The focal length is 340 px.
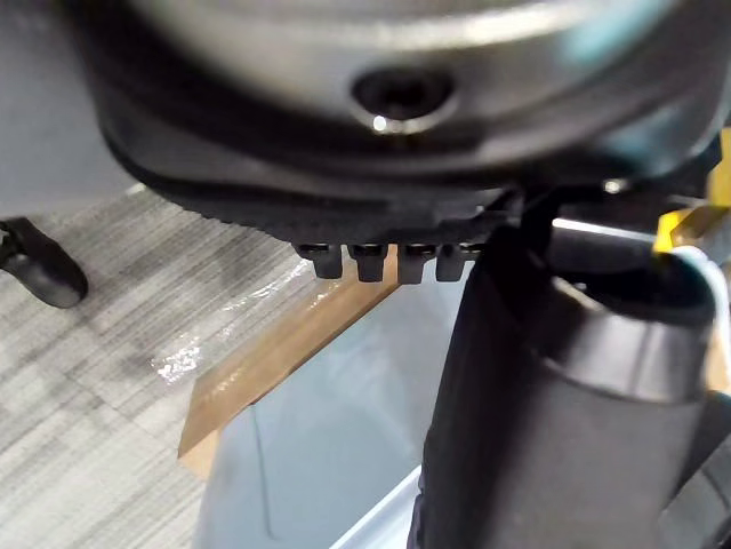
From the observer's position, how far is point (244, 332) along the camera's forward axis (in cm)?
61.1

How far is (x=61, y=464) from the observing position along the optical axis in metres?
0.651

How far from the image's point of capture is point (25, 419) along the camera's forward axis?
0.595 metres

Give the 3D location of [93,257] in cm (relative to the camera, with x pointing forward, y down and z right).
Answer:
(54.6, -5.6, -46.5)

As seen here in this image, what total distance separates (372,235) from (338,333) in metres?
0.380

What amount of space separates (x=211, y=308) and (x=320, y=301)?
0.251m

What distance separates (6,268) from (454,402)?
2.317ft

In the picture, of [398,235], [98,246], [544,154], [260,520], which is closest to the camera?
[544,154]

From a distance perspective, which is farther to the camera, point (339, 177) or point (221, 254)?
point (221, 254)

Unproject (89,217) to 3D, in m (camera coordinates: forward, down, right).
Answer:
(0.524, -0.116, -0.452)

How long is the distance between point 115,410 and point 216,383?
28.5 centimetres

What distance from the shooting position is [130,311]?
1.966 ft

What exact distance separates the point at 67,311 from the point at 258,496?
1.654ft

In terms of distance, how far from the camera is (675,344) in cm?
4.4

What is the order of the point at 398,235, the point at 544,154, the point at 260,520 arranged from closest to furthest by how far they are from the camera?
the point at 544,154, the point at 398,235, the point at 260,520

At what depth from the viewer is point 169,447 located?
0.734m

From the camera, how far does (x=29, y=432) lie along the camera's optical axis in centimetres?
60.6

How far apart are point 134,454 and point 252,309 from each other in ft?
1.356

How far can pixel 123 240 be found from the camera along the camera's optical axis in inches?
21.82

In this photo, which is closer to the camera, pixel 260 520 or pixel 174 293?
pixel 260 520

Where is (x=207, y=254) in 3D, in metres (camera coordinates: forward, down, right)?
(0.613, -0.069, -0.314)

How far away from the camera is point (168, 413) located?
702 millimetres

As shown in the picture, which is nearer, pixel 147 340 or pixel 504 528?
pixel 504 528
